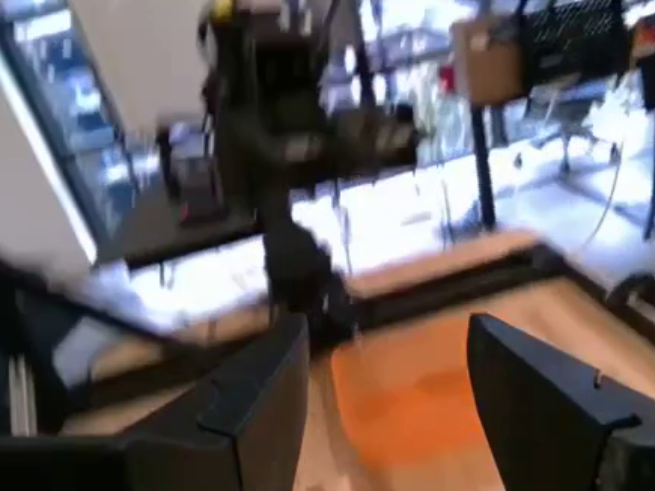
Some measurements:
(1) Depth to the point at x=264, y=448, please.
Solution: 0.068 m
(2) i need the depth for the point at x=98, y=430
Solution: 0.644 m
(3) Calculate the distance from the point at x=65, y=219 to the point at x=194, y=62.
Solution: 1.399 m
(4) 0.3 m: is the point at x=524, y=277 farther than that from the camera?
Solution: yes
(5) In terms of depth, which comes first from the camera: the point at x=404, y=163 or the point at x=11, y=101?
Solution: the point at x=404, y=163
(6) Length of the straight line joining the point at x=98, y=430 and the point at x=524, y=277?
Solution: 0.619 m
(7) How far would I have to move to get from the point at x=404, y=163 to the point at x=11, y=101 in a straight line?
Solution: 3.476 m
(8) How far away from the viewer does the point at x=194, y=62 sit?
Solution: 3.006 m
